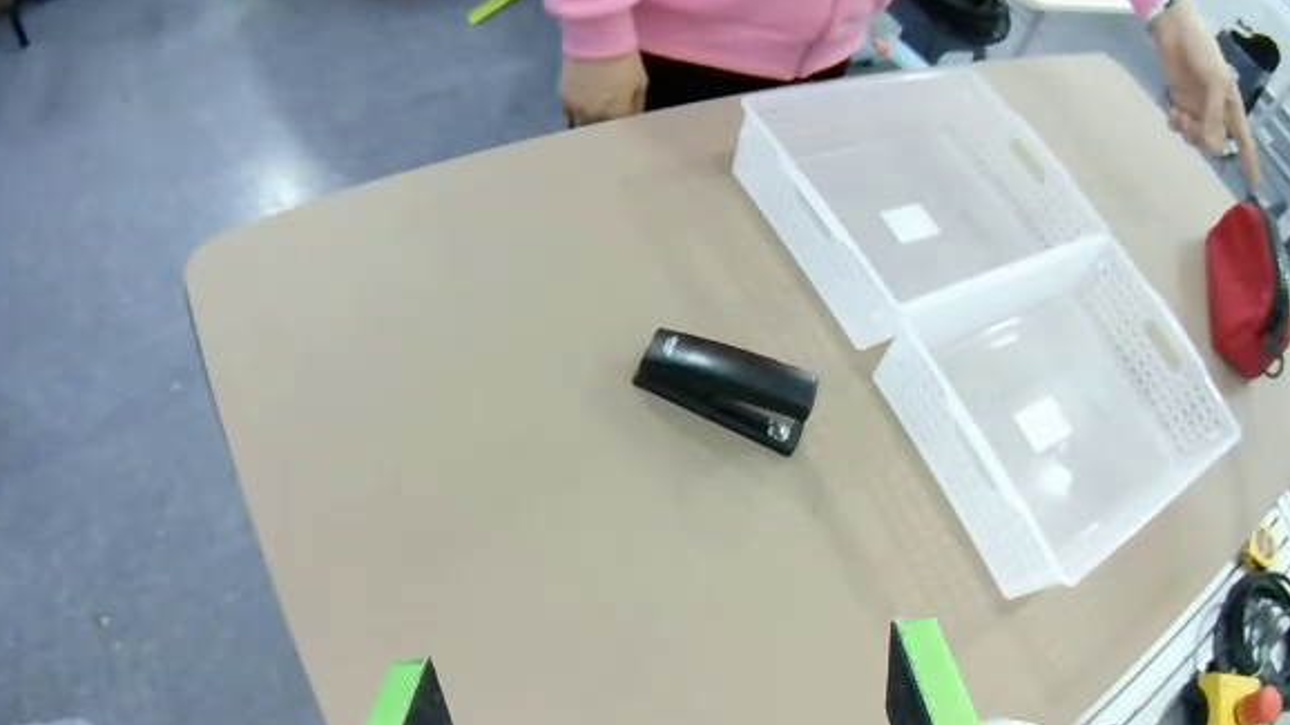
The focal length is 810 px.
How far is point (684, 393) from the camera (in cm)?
53.5
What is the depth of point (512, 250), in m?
0.584
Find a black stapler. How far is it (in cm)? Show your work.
Pixel: (755, 395)
Edge pixels: (648, 348), (807, 419)
Span in the image = √((807 - 648)² + (419 - 348)²) = 174 px
Physical span ≈ 11.2 cm
Depth = focal length × physical span / span in the image = 810 × 11.2 / 174 = 52.1 cm
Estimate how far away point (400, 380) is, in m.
0.527
